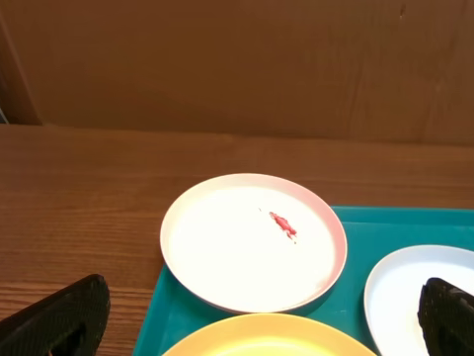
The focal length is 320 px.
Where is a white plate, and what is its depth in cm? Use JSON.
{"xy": [236, 260], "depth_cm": 31.8}
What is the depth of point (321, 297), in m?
0.29
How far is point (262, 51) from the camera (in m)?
0.54
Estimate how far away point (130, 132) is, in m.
0.60
